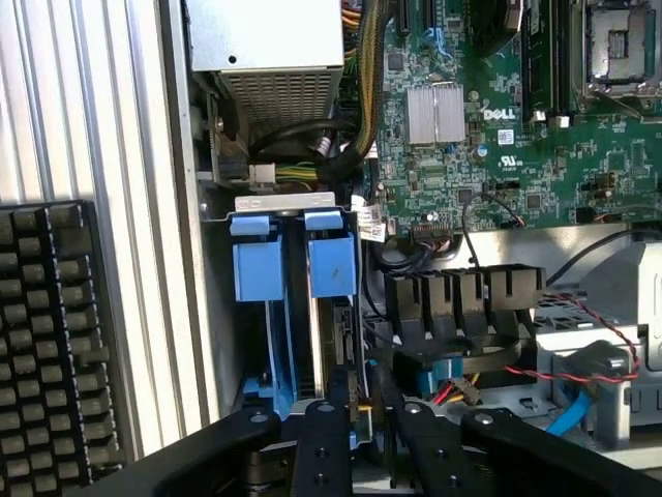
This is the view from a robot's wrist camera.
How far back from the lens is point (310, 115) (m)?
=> 0.244 meters
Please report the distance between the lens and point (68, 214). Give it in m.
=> 0.296 meters
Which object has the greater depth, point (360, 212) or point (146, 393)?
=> point (146, 393)
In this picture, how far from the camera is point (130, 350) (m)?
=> 0.342 meters
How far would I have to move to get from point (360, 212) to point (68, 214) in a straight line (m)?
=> 0.214 meters
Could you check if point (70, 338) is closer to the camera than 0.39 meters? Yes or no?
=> yes
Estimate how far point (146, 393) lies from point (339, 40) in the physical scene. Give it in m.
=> 0.321 meters
